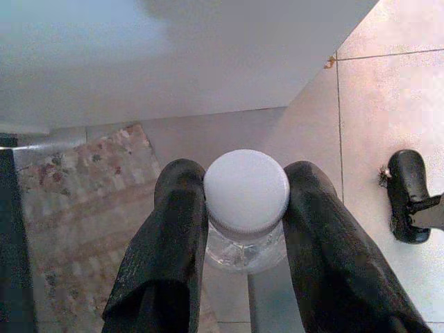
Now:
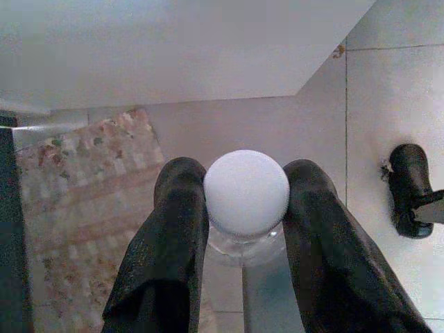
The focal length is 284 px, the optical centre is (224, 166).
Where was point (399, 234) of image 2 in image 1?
[396, 239]
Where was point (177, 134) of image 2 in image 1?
[175, 148]
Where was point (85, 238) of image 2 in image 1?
[88, 254]
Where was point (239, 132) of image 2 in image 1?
[235, 144]
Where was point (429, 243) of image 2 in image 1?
[426, 248]
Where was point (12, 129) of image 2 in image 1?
[13, 149]
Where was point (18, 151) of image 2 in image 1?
[19, 170]
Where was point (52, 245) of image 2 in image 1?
[55, 262]
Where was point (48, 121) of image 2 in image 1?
[47, 140]
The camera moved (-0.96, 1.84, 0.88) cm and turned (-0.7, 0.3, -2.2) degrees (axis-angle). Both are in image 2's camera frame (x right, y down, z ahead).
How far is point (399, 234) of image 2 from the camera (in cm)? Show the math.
Match in image 1: (396, 239)
Lens distortion: small
Corrected for the turn = (396, 239) rotated by (0.7, -0.3, 2.2) degrees = (391, 242)
Shift in x = 391 - 399 = -8 px, too small to triangulate
Depth ≈ 60.2 cm
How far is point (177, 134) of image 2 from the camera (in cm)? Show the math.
Match in image 1: (175, 148)
Lens distortion: small
Corrected for the turn = (175, 148) rotated by (0.7, -0.3, 2.2) degrees = (174, 143)
Shift in y = 143 - 134 = 9 px, too small to triangulate
Depth ≈ 63.7 cm
